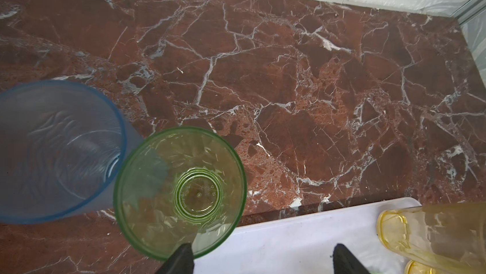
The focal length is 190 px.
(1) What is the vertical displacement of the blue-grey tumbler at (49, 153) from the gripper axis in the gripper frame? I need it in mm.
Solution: Target offset 11 mm up.
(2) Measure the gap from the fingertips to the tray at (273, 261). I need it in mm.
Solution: 192 mm.
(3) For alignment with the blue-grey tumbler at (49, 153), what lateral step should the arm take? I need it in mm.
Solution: 177 mm left.
